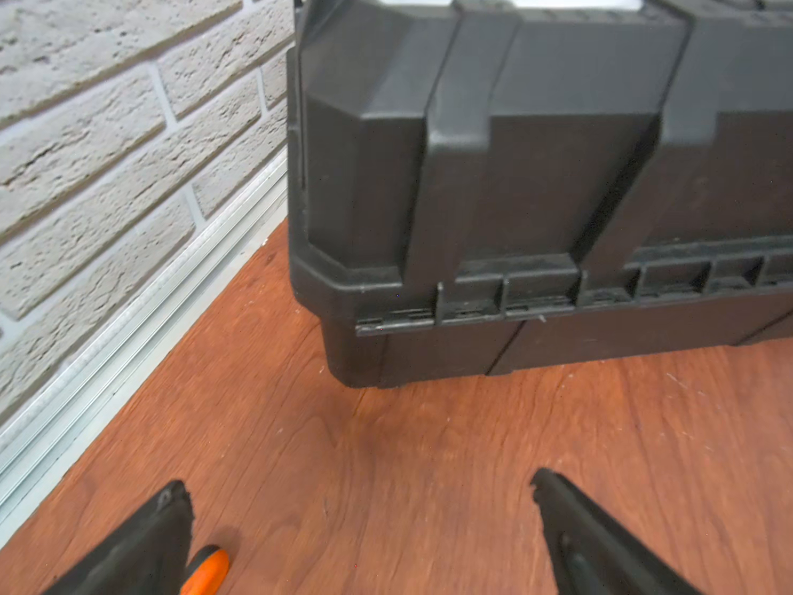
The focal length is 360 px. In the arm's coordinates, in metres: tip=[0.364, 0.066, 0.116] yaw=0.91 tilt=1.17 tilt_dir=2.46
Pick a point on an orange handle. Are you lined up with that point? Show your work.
Orange handle: at (207, 570)
Going straight down, the gripper lands at: (355, 545)
Offset right in the image ≈ -0.066 m
Offset up in the image ≈ -0.011 m
Image right, in the arm's axes = (cos(yaw), sin(yaw)) = (cos(0.91), sin(0.91)) = (0.614, 0.790)
Image up, in the arm's axes = (-sin(yaw), cos(yaw)) = (-0.790, 0.614)
Move = offset right * image right + offset up * image up = -0.066 * (0.614, 0.790) + (-0.011) * (-0.790, 0.614) = (-0.032, -0.059) m
Target = tip + move = (0.364, 0.066) + (-0.032, -0.059) = (0.332, 0.007) m
Distance to move = sqrt((-0.032)^2 + (-0.059)^2) = 0.067 m
Lined up (within 0.02 m)? 0.067 >= 0.02, so no
